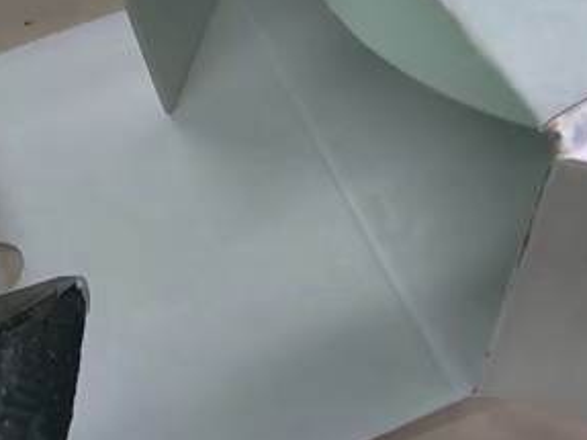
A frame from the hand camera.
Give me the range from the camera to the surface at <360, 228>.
It's roughly 185 millimetres from the lens.
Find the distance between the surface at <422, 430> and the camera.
Around 160 millimetres.
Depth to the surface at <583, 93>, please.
Approximately 91 millimetres.
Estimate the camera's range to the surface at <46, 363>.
That's 88 millimetres.
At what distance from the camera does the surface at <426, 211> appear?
The camera is 185 millimetres from the surface at <426, 211>.
